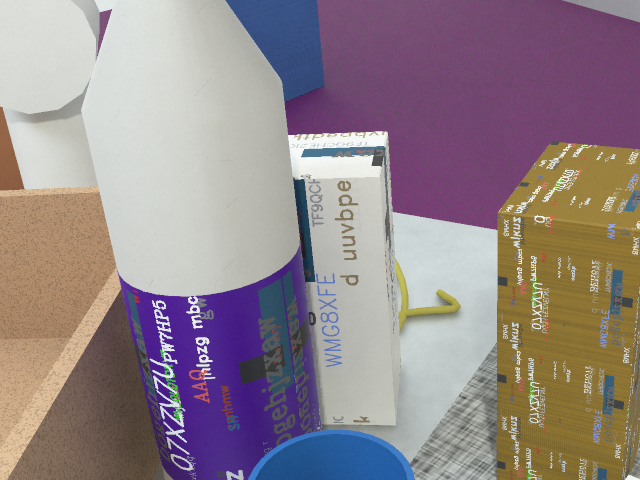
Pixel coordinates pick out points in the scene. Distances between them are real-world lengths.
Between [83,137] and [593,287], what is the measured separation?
0.483 m

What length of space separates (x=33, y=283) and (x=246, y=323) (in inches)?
11.59

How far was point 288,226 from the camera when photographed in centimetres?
38.8

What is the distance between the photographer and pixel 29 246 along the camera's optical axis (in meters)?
0.606

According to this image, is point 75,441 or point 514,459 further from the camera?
point 514,459

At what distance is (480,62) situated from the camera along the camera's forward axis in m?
3.701

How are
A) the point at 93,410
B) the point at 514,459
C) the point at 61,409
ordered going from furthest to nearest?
the point at 514,459 > the point at 93,410 > the point at 61,409

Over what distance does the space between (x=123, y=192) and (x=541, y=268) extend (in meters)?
0.193

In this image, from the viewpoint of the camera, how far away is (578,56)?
364.8cm

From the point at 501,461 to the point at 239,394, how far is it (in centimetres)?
15.7

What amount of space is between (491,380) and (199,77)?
308 millimetres

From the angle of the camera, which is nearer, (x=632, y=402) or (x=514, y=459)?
(x=632, y=402)

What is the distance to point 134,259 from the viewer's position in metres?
0.374

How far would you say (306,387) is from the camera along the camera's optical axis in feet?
1.400

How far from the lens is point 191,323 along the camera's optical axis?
0.379 meters

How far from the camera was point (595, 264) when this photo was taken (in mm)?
384

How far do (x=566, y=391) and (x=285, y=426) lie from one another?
13.9cm

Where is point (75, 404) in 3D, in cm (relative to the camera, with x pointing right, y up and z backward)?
(-11.3, -7.6, -39.4)

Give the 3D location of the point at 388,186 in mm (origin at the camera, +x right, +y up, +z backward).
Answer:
(40, 31, -501)

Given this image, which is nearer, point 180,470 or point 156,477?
point 180,470

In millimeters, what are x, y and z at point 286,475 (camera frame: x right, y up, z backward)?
(-15, -102, -372)

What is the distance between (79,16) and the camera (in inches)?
26.10

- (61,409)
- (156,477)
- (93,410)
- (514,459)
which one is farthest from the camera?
(156,477)
